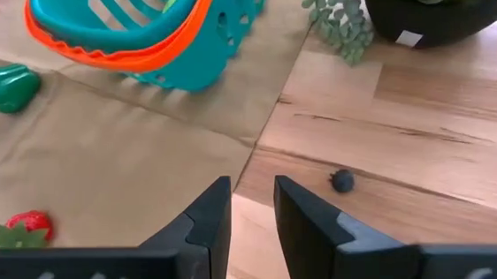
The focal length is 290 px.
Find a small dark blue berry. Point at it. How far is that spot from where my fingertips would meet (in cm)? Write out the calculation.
Where the fingertips would meet: pixel (257, 187), depth ≈ 10.9 cm
Small dark blue berry: pixel (342, 181), depth ≈ 18.5 cm
Forward = object depth - fingertip depth = 18.5 - 10.9 = 7.6 cm
Right of the fingertips ≈ 6.2 cm
Down from the fingertips ≈ 0.9 cm
Distance = sqrt(forward^2 + right^2 + down^2) = sqrt(7.6^2 + 6.2^2 + 0.9^2) = 9.8 cm
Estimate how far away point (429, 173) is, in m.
0.178
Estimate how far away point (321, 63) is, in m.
0.233
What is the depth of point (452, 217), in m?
0.166
